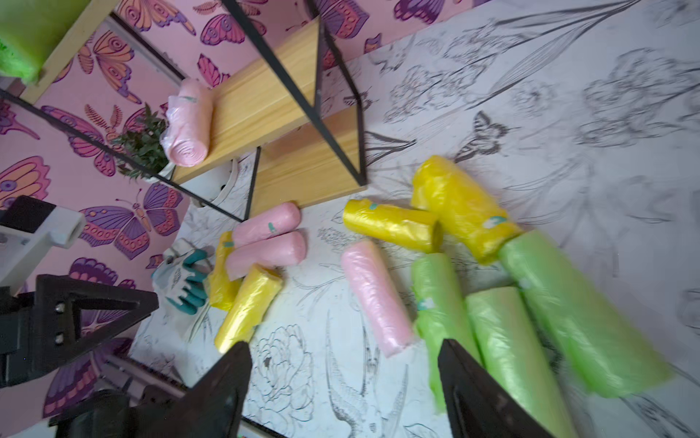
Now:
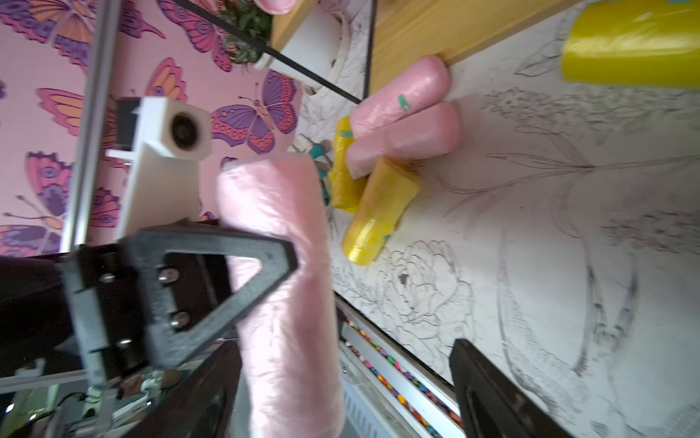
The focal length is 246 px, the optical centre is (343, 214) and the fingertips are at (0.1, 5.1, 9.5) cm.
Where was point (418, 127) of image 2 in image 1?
[280, 244]
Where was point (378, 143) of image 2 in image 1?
[252, 254]
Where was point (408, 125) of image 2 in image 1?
[273, 243]
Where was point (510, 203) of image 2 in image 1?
[330, 294]
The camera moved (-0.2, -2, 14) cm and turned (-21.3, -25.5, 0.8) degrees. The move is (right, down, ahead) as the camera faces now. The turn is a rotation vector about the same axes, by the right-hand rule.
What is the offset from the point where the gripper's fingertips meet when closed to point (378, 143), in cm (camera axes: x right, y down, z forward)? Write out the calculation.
Match in image 1: (252, 254)
Lens distortion: small, but non-square pixels can throw off triangulation
Depth by eye: about 31.3 cm
Right of the camera: about 4.5 cm
Down from the camera: about -8.4 cm
Offset = (right, down, depth) - fingertips = (4.5, -8.4, 31.3) - (0.1, 5.1, 9.5) = (4.4, -13.5, 21.8) cm
If I closed now, would that point be between the fingertips? no
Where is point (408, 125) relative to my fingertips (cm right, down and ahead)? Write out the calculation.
Match in image 1: (273, 243)
Lens distortion: small, but non-square pixels can throw off triangulation
Depth by eye: about 28.4 cm
Right of the camera: about 7.4 cm
Down from the camera: about -9.6 cm
Offset = (right, down, depth) - fingertips = (7.4, -9.6, 28.4) - (0.1, 5.1, 9.5) = (7.3, -14.7, 18.9) cm
If I closed now, would that point be between the fingertips? no
